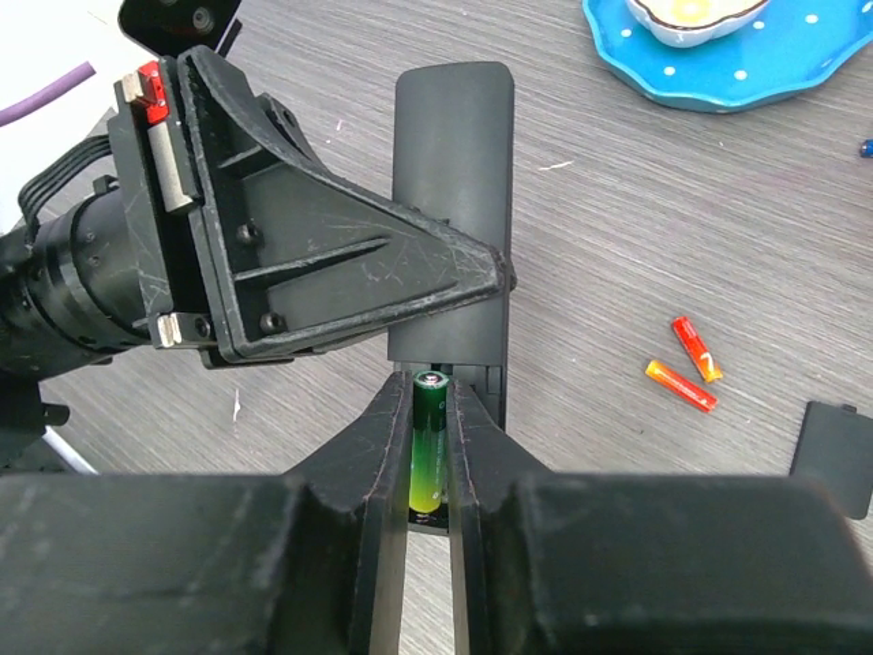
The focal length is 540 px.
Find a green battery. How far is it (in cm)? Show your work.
Pixel: (431, 382)
Edges: (425, 512), (432, 372)
Apparent size = sqrt((432 - 425)**2 + (512 - 372)**2) = 140 px
Actual size ~ 3.7 cm
Depth = focal length * actual size / apparent size = 540 * 3.7 / 140 = 14.3 cm
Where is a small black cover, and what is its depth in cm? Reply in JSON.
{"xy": [835, 444], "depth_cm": 29.2}
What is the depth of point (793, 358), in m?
0.315
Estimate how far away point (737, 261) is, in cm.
33.9
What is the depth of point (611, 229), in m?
0.364
